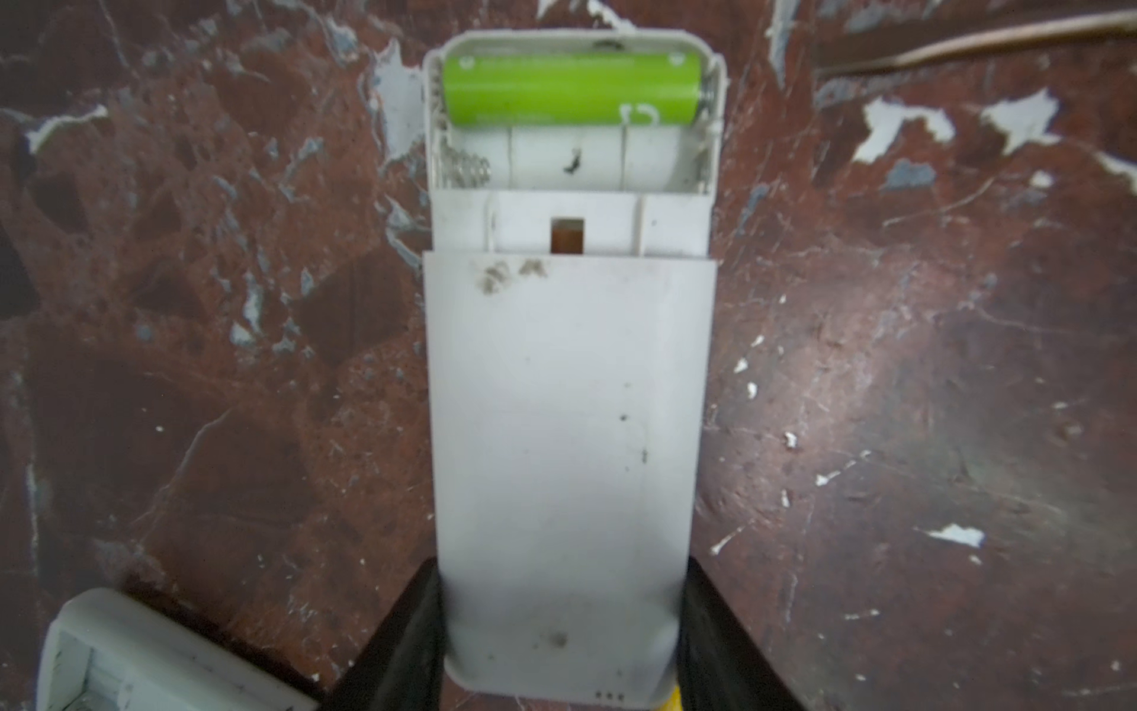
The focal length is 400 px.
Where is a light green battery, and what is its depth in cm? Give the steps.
Location: (572, 89)
Opposite edges: (444, 90), (700, 87)
Size in the image = sqrt((700 - 444)^2 + (90 - 87)^2) = 256 px
Physical size ≈ 4.3 cm
Distance = focal length * physical size / size in the image = 400 * 4.3 / 256 = 6.7 cm
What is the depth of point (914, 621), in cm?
9.9
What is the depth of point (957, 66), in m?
0.07
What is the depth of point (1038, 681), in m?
0.10
